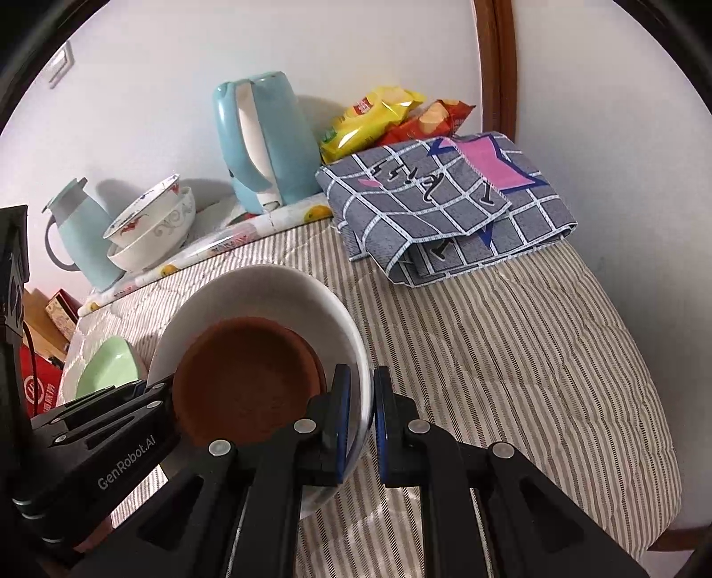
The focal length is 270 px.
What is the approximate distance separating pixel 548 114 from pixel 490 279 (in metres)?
0.351

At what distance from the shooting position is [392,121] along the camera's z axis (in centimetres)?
32.9

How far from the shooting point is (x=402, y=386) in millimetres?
206

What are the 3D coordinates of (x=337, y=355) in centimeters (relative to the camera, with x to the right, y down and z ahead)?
(-1.1, 2.3, 11.8)

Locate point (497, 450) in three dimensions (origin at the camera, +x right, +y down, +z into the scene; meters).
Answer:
(0.039, 0.042, 0.064)

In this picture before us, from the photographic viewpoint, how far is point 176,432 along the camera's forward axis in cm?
9.1

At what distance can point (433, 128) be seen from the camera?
0.943 ft

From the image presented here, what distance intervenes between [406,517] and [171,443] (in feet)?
0.507

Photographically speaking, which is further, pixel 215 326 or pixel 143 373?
pixel 143 373

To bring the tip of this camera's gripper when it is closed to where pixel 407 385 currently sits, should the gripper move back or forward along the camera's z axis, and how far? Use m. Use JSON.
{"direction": "forward", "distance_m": 0.076}

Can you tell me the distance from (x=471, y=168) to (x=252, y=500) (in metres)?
0.338

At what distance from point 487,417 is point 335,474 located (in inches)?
6.13

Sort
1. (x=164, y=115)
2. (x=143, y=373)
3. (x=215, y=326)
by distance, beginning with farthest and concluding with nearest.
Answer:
1. (x=164, y=115)
2. (x=143, y=373)
3. (x=215, y=326)

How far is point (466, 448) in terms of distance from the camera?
71 mm

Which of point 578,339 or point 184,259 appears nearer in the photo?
point 578,339

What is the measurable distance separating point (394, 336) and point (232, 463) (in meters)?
0.184

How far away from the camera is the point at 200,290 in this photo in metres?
0.129

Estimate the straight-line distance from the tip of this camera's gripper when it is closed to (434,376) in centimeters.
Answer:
9.6

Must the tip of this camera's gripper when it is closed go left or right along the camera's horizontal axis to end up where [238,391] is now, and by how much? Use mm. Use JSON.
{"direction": "left", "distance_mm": 61}

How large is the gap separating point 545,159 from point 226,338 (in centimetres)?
54.2

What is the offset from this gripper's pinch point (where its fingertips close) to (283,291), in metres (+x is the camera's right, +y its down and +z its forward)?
(-0.040, -0.043, 0.003)

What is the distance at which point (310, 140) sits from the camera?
33.6cm

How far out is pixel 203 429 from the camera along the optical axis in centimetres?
9.7

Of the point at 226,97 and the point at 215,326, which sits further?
the point at 226,97

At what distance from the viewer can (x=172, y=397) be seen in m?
0.096

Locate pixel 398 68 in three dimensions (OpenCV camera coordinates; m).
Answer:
(0.065, -0.416, 0.349)

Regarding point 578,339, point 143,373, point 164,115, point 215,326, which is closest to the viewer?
point 215,326
